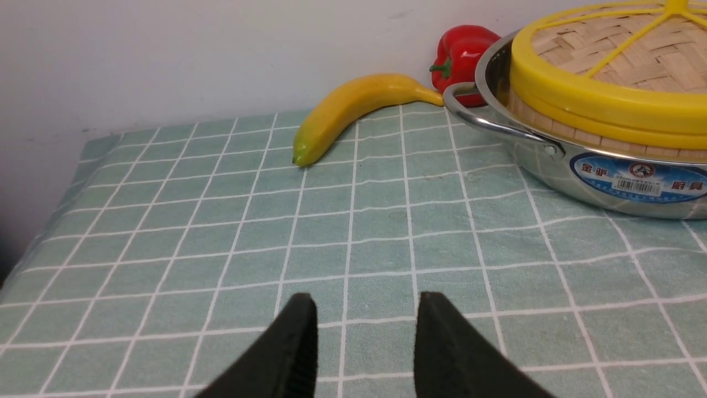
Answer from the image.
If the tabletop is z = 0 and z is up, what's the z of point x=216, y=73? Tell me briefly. It's 51 mm up.
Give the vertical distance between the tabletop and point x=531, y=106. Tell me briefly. Its height is 77 mm.
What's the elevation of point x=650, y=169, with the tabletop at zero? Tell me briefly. It's 61 mm up.
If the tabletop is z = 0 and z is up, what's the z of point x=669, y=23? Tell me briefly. It's 110 mm up.
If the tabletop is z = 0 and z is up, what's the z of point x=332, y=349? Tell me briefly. Its height is 0 mm.
